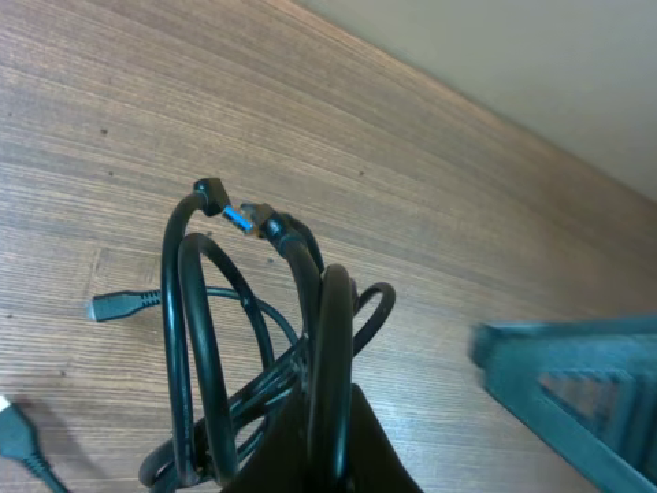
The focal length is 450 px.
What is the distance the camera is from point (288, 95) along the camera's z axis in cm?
41.7

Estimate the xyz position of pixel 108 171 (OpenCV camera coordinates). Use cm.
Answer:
(-16.0, -5.4, 32.2)

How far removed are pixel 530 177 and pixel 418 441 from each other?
1.247 feet

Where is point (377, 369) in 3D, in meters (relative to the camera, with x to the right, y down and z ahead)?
(0.045, 0.113, 0.409)

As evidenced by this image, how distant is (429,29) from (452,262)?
248mm

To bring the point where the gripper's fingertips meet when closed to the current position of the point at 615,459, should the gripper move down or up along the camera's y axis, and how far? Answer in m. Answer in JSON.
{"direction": "down", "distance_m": 0.019}

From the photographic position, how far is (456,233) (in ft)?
1.64

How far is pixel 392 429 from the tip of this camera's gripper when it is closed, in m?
0.34

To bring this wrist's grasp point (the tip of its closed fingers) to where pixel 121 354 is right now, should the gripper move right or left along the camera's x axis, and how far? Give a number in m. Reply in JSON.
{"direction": "left", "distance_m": 0.141}

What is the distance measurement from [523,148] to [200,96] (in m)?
0.44

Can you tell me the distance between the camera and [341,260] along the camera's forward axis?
0.41m

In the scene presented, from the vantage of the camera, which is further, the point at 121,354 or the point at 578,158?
the point at 578,158

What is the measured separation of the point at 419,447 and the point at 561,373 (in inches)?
13.25

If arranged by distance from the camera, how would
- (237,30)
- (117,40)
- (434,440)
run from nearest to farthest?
1. (117,40)
2. (237,30)
3. (434,440)

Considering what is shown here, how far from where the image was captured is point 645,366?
11.0cm

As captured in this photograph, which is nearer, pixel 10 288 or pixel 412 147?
pixel 10 288

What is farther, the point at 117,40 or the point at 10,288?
the point at 117,40

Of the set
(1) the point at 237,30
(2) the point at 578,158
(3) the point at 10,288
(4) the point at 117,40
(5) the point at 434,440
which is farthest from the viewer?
(2) the point at 578,158

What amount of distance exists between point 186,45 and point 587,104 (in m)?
0.48

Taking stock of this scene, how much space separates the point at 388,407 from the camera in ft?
1.34

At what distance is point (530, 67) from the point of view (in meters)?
0.50

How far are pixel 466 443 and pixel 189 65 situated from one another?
442 mm

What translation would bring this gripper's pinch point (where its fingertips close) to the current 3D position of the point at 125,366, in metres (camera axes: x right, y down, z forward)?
(-0.139, 0.048, 0.207)

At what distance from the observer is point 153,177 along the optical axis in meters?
0.34

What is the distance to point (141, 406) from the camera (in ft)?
0.99

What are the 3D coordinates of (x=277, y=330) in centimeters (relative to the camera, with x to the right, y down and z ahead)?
(-4.2, 6.9, 36.5)

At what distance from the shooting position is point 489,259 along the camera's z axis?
521 mm
